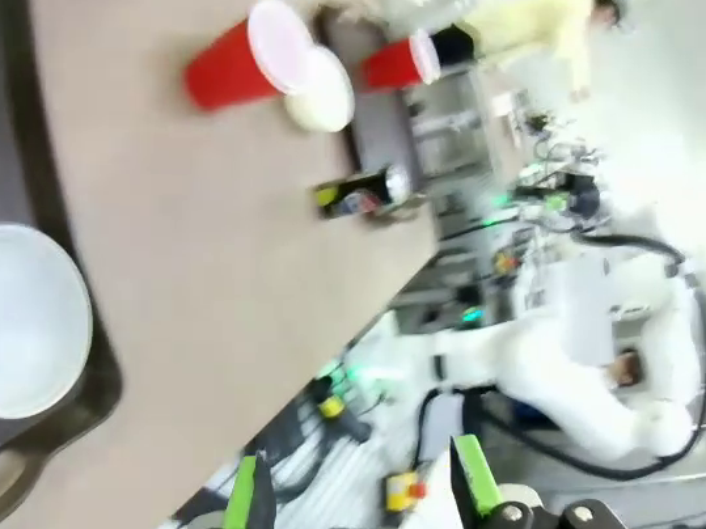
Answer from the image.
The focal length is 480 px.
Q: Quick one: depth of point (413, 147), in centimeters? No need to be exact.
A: I'd say 95 centimeters.
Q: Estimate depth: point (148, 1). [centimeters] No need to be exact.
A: The depth is 43 centimeters.
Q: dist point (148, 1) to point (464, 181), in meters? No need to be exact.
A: Straight line: 1.99 meters.
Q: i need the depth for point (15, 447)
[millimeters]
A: It's about 263 millimeters away.
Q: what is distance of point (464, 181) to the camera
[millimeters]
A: 2264 millimeters.
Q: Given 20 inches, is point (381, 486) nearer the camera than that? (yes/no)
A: no
